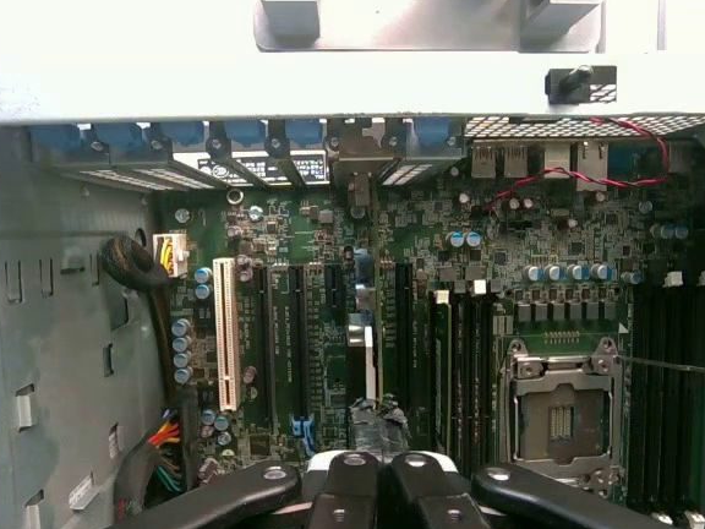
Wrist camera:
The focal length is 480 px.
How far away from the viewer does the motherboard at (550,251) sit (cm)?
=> 28.3 centimetres.
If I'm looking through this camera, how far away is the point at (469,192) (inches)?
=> 11.0 inches.
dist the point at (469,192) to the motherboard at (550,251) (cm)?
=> 6.0 centimetres.
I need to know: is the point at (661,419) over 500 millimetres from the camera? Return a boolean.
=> False
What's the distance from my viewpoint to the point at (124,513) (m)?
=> 0.213 metres.
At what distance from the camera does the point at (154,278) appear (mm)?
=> 227 millimetres.
